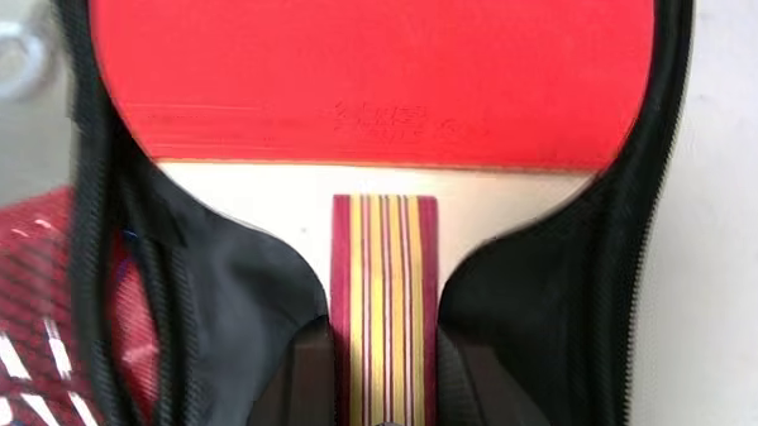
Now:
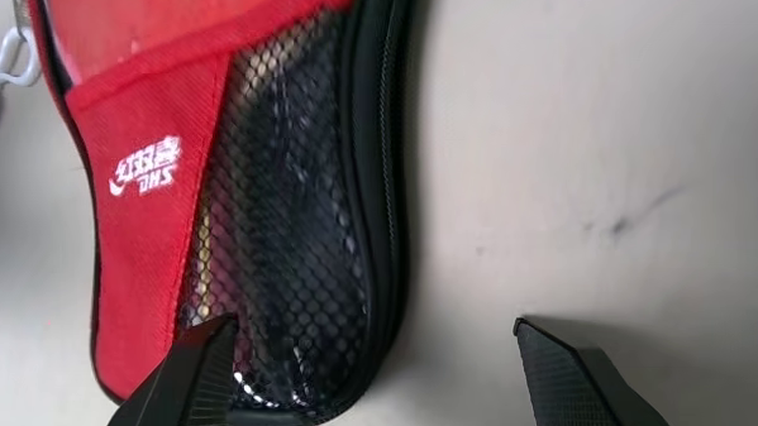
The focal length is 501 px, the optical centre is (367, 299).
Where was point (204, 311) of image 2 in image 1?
out of view
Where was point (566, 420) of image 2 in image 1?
on the gripper
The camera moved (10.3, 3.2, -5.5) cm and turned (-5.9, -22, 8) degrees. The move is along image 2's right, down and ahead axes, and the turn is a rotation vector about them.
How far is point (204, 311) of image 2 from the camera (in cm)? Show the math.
Match in image 1: out of view, so can't triangulate
Depth by eye ≈ 16.7 cm
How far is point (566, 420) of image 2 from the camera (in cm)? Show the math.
Match in image 1: it moves with the camera, so can't triangulate
Depth by eye ≈ 10.2 cm
